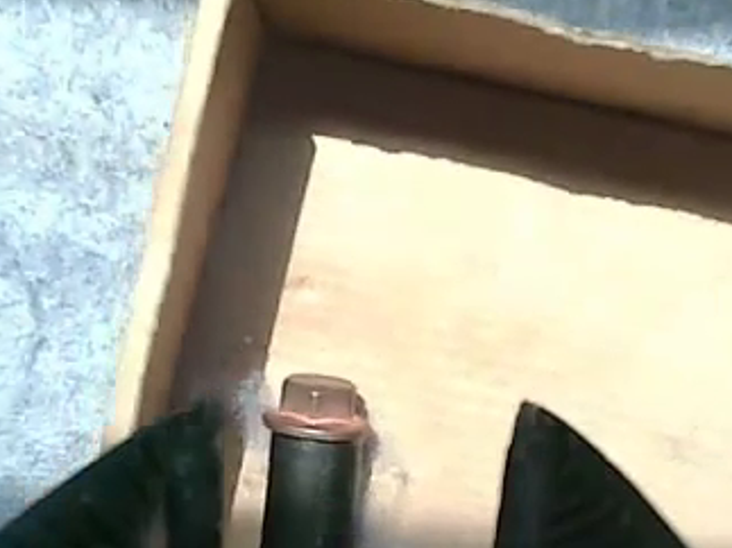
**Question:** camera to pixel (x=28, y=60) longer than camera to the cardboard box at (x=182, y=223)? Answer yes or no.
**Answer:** Yes

